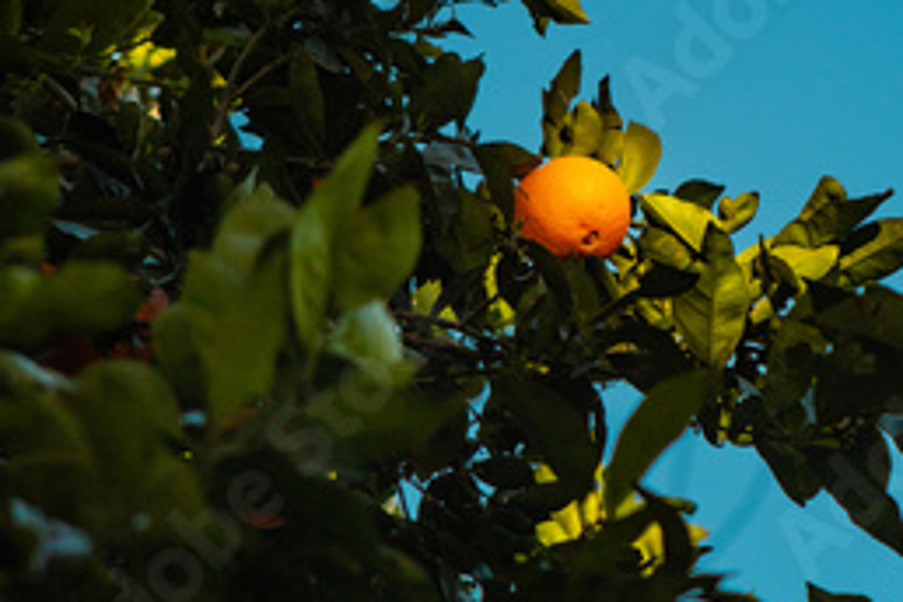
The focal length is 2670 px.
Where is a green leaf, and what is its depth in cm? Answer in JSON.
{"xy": [232, 309], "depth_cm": 118.9}
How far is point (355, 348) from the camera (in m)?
1.251
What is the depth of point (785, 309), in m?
1.970
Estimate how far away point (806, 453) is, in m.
1.865
